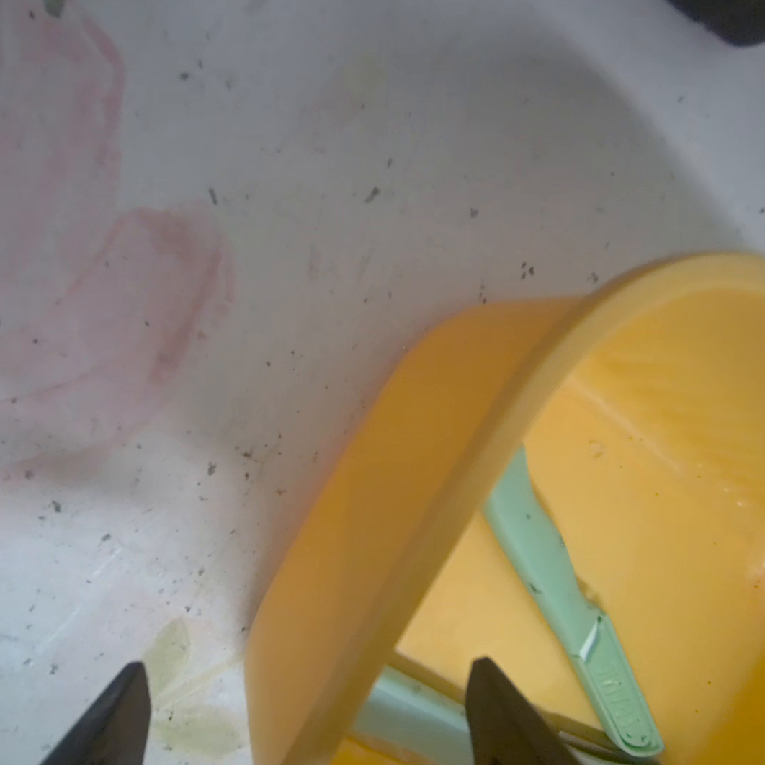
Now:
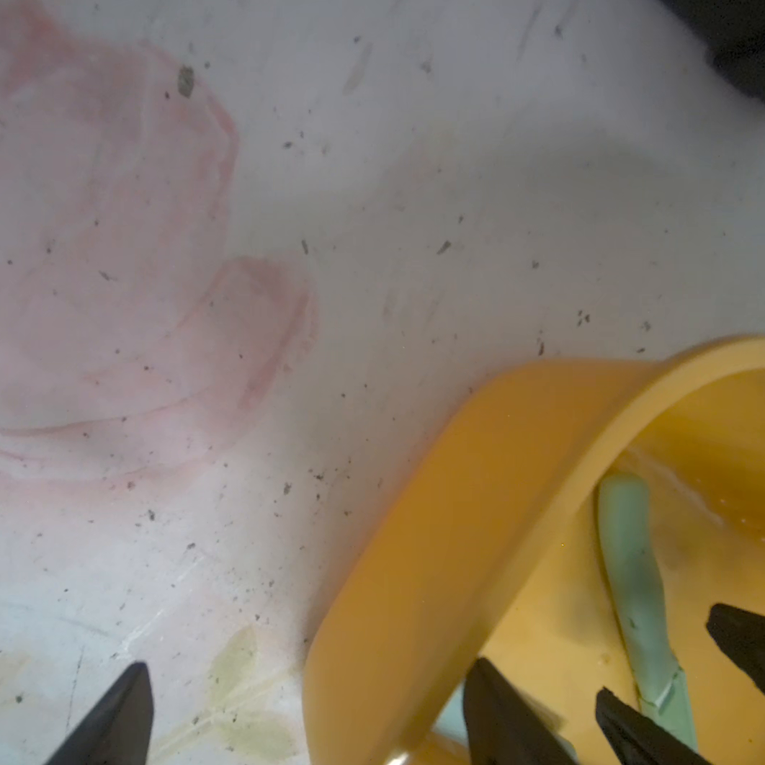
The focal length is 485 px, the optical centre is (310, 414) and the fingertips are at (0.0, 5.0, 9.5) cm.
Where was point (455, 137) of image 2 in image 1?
[380, 67]
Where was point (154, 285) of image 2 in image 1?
[36, 244]
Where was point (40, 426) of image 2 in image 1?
out of view
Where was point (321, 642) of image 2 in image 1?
[258, 628]
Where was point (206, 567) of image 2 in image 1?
[125, 560]
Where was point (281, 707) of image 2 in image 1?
[221, 701]
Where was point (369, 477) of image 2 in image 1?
[303, 451]
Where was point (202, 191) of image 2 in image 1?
[85, 131]
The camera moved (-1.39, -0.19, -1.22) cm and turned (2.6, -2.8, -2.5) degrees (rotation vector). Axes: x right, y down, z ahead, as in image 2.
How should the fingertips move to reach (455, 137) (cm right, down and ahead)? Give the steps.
Match in image 1: (380, 67)
Lens distortion: small
Corrected for the turn = (380, 67) rotated by (-2.6, 2.8, 2.5) degrees = (416, 100)
Disparity in x = 416 - 455 = -39 px
Pixels from centre = 416 - 310 = 106 px
Depth = (focal length * move right - pixels from centre * move ahead) / disparity = (485 * (-1.39) - 106 * (-1.22)) / (-39) = (-674.15 - (-129.32)) / (-39) = -544.83 / (-39) = 14.0 cm
Right of the camera: about 4.2 cm
Down from the camera: about -7.5 cm
From the fingertips = (right, down, depth) - fingertips = (4.2, -7.5, 14.0) - (0.0, 5.0, 9.5) = (4.2, -12.5, 4.5) cm
Between the fingers? no
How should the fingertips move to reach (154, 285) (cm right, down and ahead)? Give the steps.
Match in image 1: (36, 244)
Lens distortion: small
Corrected for the turn = (36, 244) rotated by (-2.6, 2.8, 2.5) degrees = (77, 262)
Disparity in x = 77 - 154 = -77 px
Pixels from centre = 77 - 310 = -233 px
Depth = (focal length * move right - pixels from centre * move ahead) / disparity = (485 * (-1.39) - (-233) * (-1.22)) / (-77) = (-674.15 - 284.26) / (-77) = -958.41 / (-77) = 12.4 cm
Right of the camera: about -4.0 cm
Down from the camera: about -3.1 cm
From the fingertips = (right, down, depth) - fingertips = (-4.0, -3.1, 12.4) - (0.0, 5.0, 9.5) = (-4.0, -8.1, 2.9) cm
Between the fingers? no
